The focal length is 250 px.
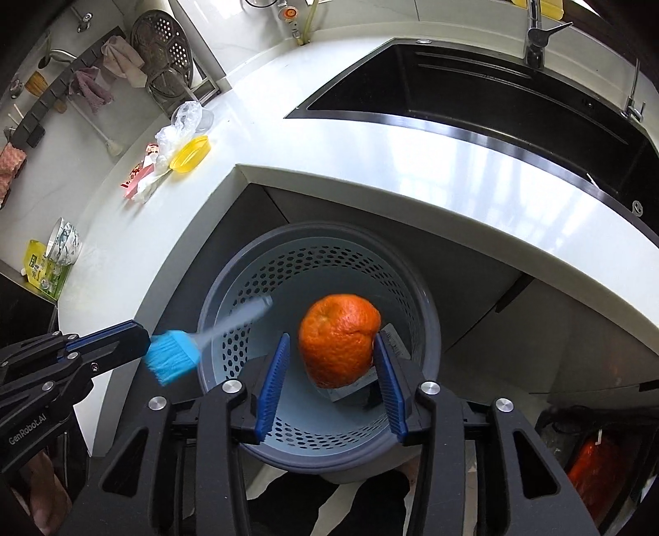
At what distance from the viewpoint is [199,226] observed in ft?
0.889

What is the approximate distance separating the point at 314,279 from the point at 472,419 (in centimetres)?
32.2

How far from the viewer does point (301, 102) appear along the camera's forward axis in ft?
0.999

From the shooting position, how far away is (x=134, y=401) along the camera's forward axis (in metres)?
0.245

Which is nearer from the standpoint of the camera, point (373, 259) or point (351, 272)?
point (373, 259)

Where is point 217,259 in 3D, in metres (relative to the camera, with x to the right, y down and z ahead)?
(-0.152, -0.028, 0.315)

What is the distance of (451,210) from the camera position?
0.550 ft

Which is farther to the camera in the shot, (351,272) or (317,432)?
(351,272)

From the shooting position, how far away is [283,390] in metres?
0.380

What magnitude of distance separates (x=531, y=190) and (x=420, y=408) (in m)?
0.201

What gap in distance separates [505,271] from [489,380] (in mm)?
678

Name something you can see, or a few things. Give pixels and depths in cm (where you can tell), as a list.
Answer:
- blue silicone brush [173,355]: 12.0 cm
- orange [338,342]: 10.3 cm
- dish rack [165,66]
- grey perforated trash basket [428,330]: 20.3 cm

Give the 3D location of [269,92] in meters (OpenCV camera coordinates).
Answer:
(-0.116, -0.354, 0.368)

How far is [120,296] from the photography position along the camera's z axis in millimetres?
255

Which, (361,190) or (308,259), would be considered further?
(308,259)

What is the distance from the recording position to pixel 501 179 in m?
0.165

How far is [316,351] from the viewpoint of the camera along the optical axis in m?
0.105

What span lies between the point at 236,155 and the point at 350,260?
0.674 ft
